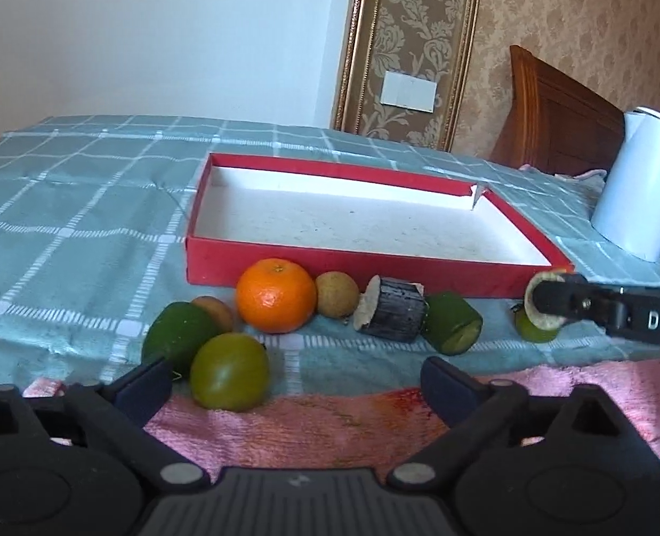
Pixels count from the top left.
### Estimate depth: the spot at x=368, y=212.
0.395 meters.

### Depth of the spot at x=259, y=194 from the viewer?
0.387 meters.

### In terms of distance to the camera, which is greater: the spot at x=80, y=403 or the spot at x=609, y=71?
The spot at x=609, y=71.

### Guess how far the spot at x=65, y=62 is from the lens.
0.668 meters.

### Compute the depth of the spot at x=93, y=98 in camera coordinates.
0.744 meters.

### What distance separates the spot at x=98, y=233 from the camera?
0.272 meters.

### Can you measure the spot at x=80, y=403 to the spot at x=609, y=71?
2.108 meters.

